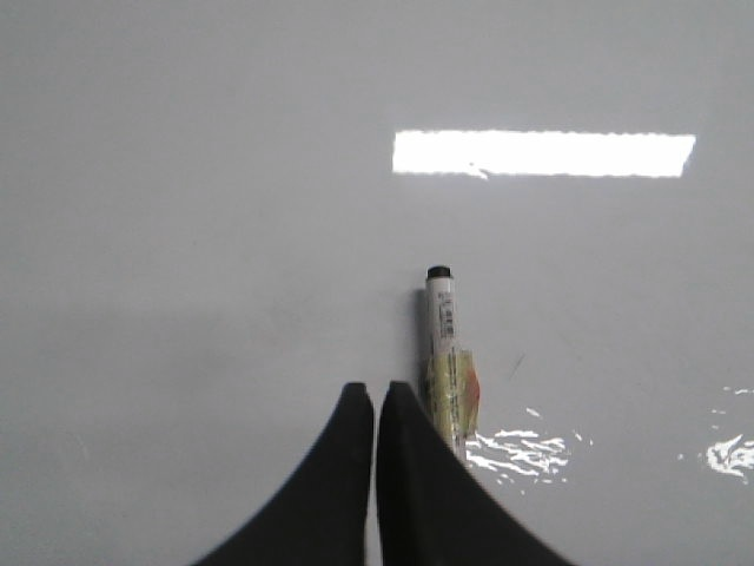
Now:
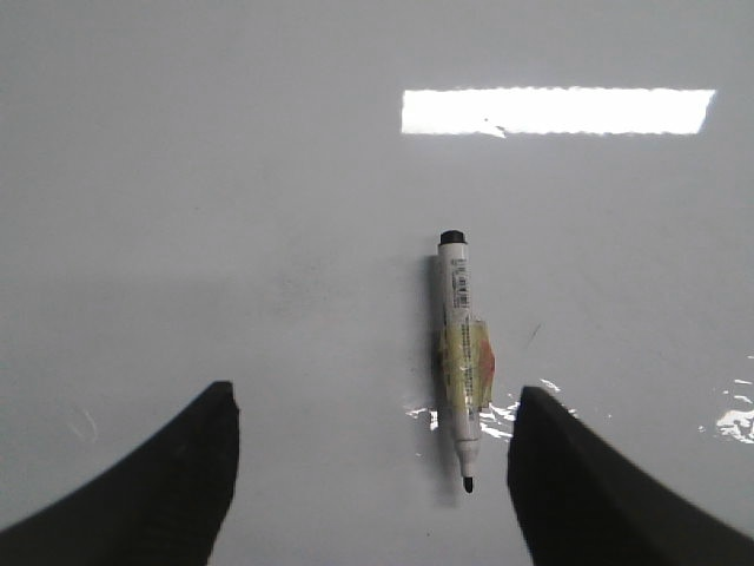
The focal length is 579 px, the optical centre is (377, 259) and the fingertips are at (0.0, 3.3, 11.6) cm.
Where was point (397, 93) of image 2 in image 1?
[388, 138]
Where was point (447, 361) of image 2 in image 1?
[434, 389]
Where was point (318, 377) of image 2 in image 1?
[308, 405]
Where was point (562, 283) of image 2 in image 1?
[545, 316]
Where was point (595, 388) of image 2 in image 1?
[577, 416]
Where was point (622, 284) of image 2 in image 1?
[602, 319]
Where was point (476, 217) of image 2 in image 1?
[462, 253]
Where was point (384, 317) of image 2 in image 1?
[374, 347]
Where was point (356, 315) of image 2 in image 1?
[346, 345]
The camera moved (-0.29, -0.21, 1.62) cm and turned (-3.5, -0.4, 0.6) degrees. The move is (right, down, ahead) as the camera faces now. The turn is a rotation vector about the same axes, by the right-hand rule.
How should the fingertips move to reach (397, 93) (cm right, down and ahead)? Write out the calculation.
In image 1: (388, 138)
Lens distortion: small
Corrected for the turn = (388, 138) rotated by (3.5, 0.4, -0.6) degrees = (391, 100)
Disparity in y = 100 − 93 = 7 px, too small to triangulate
Estimated depth ≈ 34.1 cm
Right of the camera = (x − centre x) × depth / focal length = (397 − 377) × 34.1 / 579 = 1.2 cm
Down from the camera = (y − centre y) × depth / focal length = (93 − 259) × 34.1 / 579 = -9.8 cm
From the fingertips = (right, down, depth) − fingertips = (1.2, -9.8, 34.1) − (0.0, 3.3, 11.6) = (1.2, -13.1, 22.5) cm
Between the fingers? no
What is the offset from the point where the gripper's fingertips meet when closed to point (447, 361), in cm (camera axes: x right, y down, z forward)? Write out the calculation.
In image 1: (434, 389)
Lens distortion: small
Corrected for the turn = (434, 389) rotated by (3.5, 0.4, -0.6) degrees = (439, 352)
Disparity in y = 352 − 361 = -9 px, too small to triangulate
Estimated depth ≈ 29.8 cm
Right of the camera = (x − centre x) × depth / focal length = (447 − 377) × 29.8 / 579 = 3.6 cm
Down from the camera = (y − centre y) × depth / focal length = (361 − 259) × 29.8 / 579 = 5.2 cm
From the fingertips = (right, down, depth) − fingertips = (3.6, 5.2, 29.8) − (0.0, 3.3, 11.6) = (3.6, 1.9, 18.2) cm
Between the fingers? no
